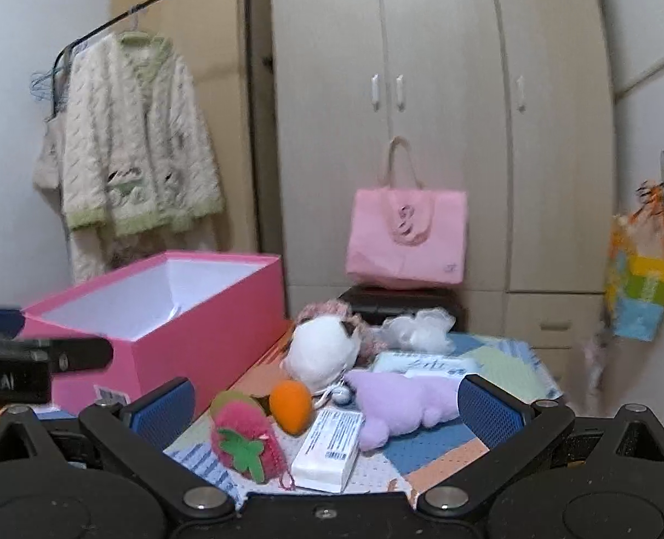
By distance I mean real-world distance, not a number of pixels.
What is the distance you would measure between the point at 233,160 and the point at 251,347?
3.566ft

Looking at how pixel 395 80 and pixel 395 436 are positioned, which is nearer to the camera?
pixel 395 436

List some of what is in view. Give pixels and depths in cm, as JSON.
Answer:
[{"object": "white round plush", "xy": [322, 353], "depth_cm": 40.6}, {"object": "purple plush", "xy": [405, 407], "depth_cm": 33.8}, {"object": "pink strawberry", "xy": [246, 435], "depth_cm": 28.6}, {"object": "wipes pack", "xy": [418, 362], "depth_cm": 44.3}, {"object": "patchwork-covered table", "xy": [447, 451], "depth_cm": 31.7}, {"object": "orange plush", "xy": [292, 405], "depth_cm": 35.5}]

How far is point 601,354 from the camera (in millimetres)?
1041

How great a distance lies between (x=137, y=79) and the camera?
3.559 feet

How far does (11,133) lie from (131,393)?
5.090 ft

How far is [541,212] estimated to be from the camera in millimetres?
1098

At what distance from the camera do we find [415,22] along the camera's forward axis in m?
1.048

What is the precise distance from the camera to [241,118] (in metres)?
1.367

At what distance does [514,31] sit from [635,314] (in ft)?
2.809

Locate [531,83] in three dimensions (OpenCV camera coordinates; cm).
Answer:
(58.4, -55.1, 101.1)

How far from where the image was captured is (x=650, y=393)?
2.345 feet

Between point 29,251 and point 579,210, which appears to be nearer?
point 579,210

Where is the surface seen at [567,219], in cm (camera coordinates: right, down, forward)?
(70.8, -15.6, 108.2)

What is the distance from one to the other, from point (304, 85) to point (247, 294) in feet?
3.067

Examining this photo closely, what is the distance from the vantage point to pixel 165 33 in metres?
1.362

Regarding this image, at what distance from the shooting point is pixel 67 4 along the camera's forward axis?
4.108ft

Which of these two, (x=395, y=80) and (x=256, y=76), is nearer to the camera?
(x=395, y=80)
